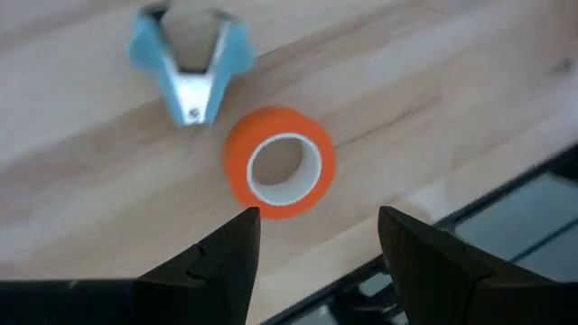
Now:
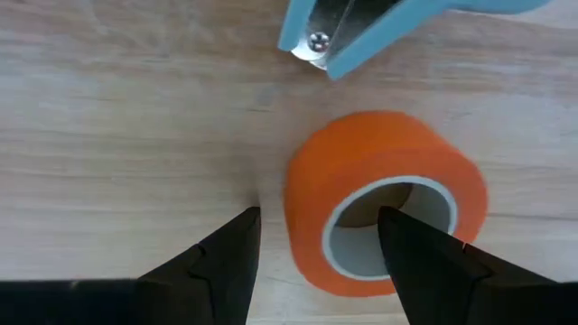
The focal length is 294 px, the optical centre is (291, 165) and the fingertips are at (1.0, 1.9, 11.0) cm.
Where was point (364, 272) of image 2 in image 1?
[292, 197]
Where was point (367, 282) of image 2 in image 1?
[298, 201]
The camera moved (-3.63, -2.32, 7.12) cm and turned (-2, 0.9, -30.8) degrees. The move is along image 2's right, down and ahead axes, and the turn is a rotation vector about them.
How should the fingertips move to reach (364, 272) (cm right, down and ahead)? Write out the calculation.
Match in image 1: (292, 197)
Lens distortion: small
Corrected for the turn = (292, 197) rotated by (2, -0.9, 30.8) degrees = (274, 182)
Disparity in x = 274 - 364 = -90 px
Pixels from centre = 274 - 291 = -17 px
Depth = (focal length · move right - pixels from centre · move ahead) / disparity = (294 · (-3.63) - (-17) · 7.12) / (-90) = (-1067.22 - (-121.04)) / (-90) = -946.18 / (-90) = 10.5 cm
Right of the camera = (x - centre x) · depth / focal length = (364 - 291) · 10.5 / 294 = 2.6 cm
Down from the camera = (y - centre y) · depth / focal length = (272 - 165) · 10.5 / 294 = 3.8 cm
Offset = (right, down, depth) - fingertips = (2.6, 3.8, 10.5) - (1.0, 1.9, 11.0) = (1.6, 1.9, -0.5) cm
Between the fingers? maybe
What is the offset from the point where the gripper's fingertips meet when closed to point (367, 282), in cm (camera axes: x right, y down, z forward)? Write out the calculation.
Match in image 1: (298, 201)
Lens distortion: small
Corrected for the turn = (298, 201) rotated by (2, -0.9, 30.8) degrees = (277, 188)
Disparity in y = 188 - 282 = -94 px
Pixels from centre = 188 - 165 = 23 px
Depth = (focal length · move down - pixels from centre · move ahead) / disparity = (294 · (-2.32) - 23 · 7.12) / (-94) = (-682.08 - 163.76) / (-94) = -845.84 / (-94) = 9.0 cm
Right of the camera = (x - centre x) · depth / focal length = (367 - 291) · 9.0 / 294 = 2.3 cm
Down from the camera = (y - centre y) · depth / focal length = (282 - 165) · 9.0 / 294 = 3.6 cm
Offset = (right, down, depth) - fingertips = (2.3, 3.6, 9.0) - (1.0, 1.9, 11.0) = (1.3, 1.7, -2.0) cm
Between the fingers? yes
